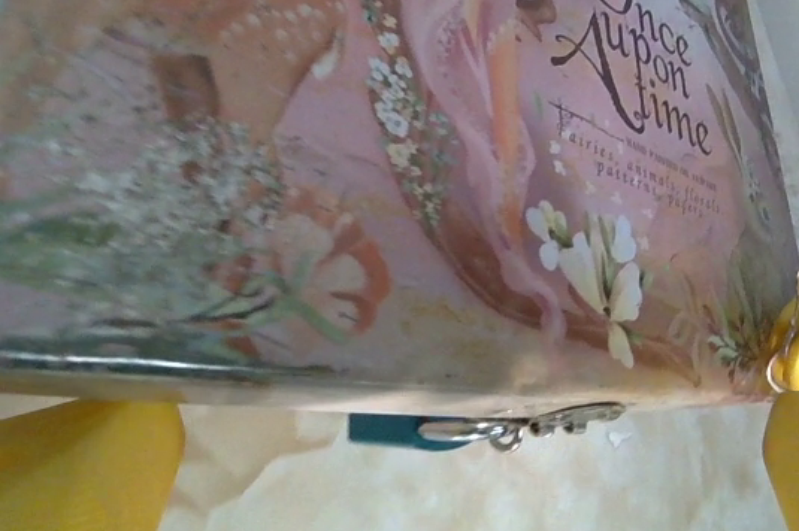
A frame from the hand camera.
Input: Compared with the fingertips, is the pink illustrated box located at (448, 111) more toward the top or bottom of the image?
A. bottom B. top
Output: B
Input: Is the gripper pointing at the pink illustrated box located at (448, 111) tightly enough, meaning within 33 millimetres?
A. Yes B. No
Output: B
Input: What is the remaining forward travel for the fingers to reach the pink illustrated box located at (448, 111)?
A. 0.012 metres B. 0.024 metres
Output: B
